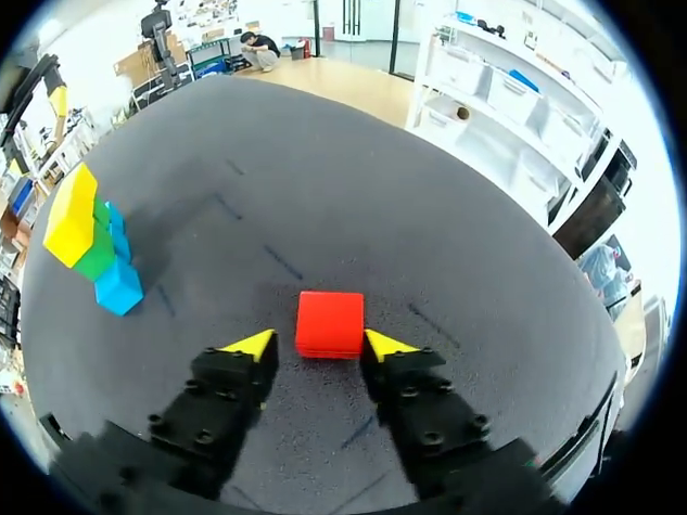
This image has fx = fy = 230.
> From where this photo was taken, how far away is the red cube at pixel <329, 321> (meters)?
That's 0.102 m.
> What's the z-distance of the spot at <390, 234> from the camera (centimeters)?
It's 16.4 cm away.
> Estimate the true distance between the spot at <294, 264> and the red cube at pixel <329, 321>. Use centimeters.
It's about 5.9 cm.
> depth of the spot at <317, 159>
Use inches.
Close to 8.0 in.
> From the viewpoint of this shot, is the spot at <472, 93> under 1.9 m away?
Yep.
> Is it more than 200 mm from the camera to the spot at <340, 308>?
Nope.
